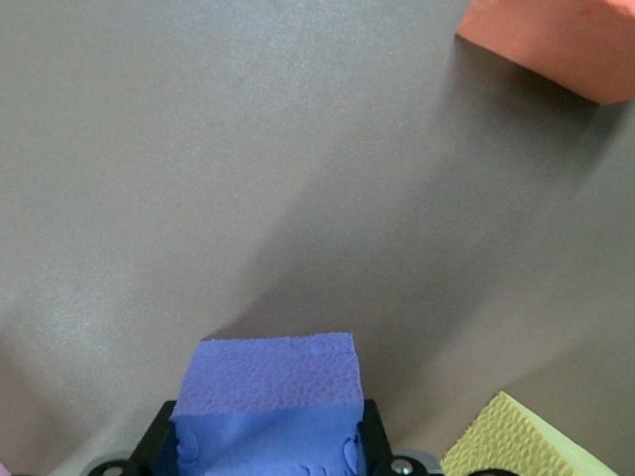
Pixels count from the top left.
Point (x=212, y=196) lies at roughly 18 centimeters from the camera.
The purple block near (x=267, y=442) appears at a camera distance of 13 centimeters.
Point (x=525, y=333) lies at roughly 19 centimeters from the camera.
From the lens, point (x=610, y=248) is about 19 centimeters away.
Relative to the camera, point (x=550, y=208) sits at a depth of 19 centimeters.
